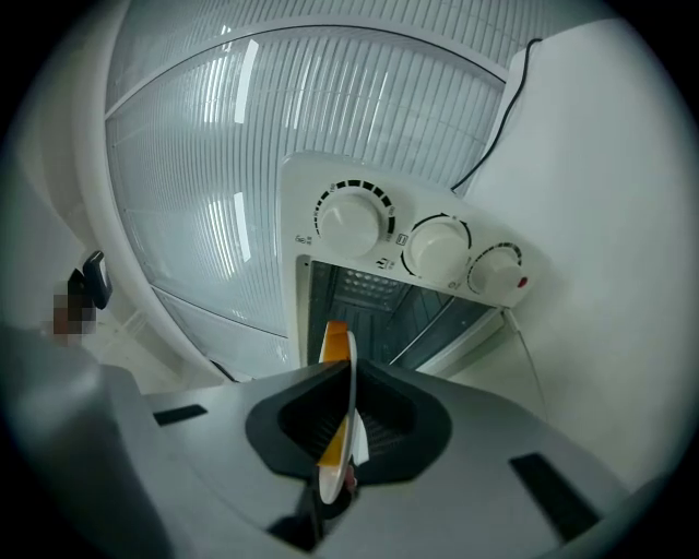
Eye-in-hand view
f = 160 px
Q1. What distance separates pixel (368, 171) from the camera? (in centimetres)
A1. 8.6

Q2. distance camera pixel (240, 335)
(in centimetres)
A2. 85.9

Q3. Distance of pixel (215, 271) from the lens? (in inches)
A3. 21.7

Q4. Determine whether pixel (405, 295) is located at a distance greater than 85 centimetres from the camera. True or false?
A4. False.

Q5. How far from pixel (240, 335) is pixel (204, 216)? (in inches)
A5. 28.8

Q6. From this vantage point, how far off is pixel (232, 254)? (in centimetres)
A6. 49.4

